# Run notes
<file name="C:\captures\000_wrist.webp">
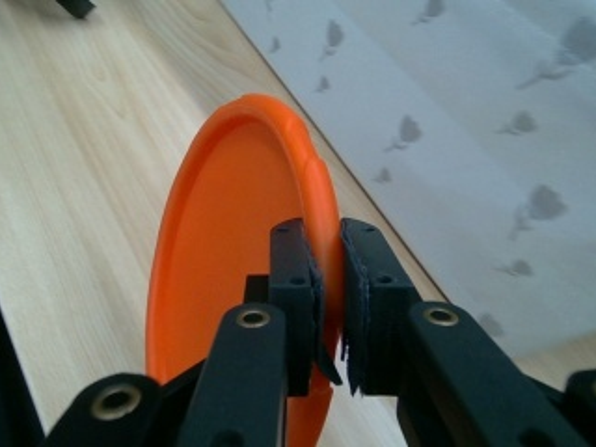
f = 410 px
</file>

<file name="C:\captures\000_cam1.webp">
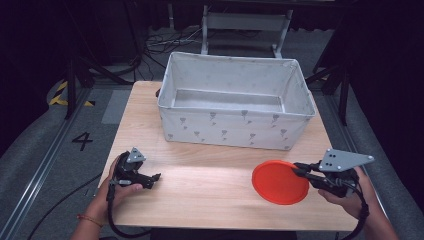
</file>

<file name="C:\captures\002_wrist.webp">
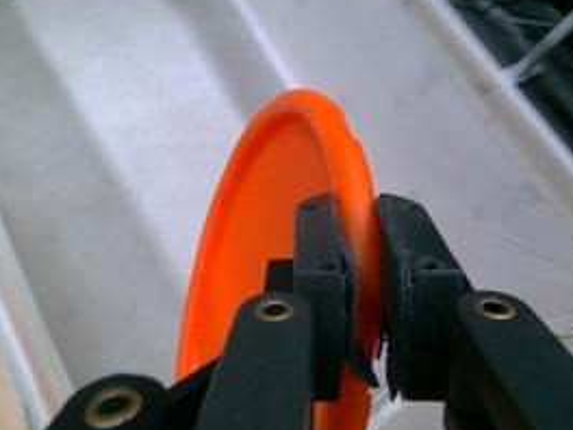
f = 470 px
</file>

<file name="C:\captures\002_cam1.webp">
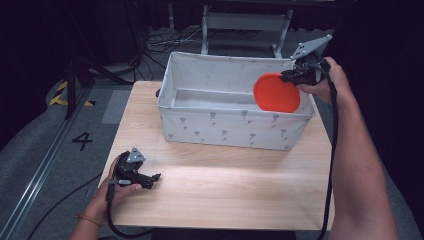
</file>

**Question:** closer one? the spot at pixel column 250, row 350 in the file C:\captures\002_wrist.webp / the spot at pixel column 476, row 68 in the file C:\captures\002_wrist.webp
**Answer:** the spot at pixel column 250, row 350 in the file C:\captures\002_wrist.webp

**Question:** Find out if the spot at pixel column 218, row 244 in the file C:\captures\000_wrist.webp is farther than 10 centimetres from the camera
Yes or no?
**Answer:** yes

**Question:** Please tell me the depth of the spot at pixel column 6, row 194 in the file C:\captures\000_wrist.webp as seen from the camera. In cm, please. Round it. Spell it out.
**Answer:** twenty-eight centimetres

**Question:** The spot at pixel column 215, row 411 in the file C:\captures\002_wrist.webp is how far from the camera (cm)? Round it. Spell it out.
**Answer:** five centimetres

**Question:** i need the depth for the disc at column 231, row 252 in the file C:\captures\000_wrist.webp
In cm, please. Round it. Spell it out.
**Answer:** nineteen centimetres

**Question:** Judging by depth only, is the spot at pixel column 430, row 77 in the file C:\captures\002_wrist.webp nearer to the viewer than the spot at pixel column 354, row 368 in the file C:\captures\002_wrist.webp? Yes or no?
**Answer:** no

